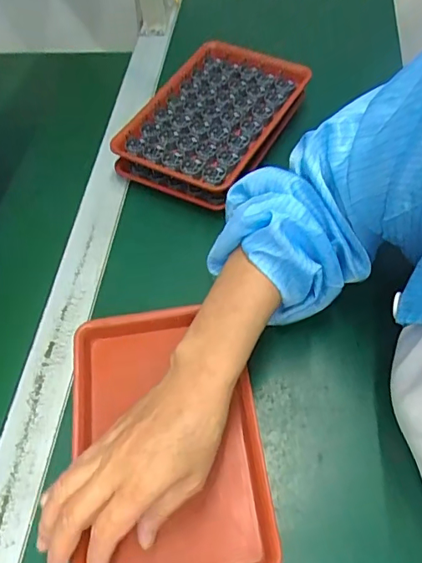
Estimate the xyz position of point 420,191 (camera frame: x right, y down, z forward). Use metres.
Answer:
(0.132, -0.057, 0.310)

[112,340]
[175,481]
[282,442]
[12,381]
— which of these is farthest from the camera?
[12,381]

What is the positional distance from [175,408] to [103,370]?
159 millimetres

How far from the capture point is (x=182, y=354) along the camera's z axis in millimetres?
371

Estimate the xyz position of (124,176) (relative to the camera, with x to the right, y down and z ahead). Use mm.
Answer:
(-105, -126, 598)

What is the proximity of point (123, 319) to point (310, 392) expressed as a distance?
0.191 m

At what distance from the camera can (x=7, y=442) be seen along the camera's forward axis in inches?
17.34

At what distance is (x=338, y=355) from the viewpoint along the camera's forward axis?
45.8 cm

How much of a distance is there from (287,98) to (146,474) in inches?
18.54

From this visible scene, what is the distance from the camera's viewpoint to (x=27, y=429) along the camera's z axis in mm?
445

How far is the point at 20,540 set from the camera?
39.2cm

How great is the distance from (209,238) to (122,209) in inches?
4.35

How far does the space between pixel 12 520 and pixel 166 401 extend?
177mm

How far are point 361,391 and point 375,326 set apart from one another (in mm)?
61

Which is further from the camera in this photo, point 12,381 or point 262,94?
point 12,381

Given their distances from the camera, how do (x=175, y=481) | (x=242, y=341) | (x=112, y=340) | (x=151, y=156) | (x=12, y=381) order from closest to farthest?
1. (x=175, y=481)
2. (x=242, y=341)
3. (x=112, y=340)
4. (x=151, y=156)
5. (x=12, y=381)

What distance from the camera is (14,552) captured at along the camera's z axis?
0.388 metres

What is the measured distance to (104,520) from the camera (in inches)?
12.53

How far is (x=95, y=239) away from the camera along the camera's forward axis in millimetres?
563

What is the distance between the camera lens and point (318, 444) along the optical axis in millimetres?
428

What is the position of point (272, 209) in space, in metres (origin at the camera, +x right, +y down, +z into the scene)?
(0.050, -0.057, 0.395)

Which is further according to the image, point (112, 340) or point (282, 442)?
point (112, 340)

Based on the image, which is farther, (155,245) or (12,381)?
(12,381)
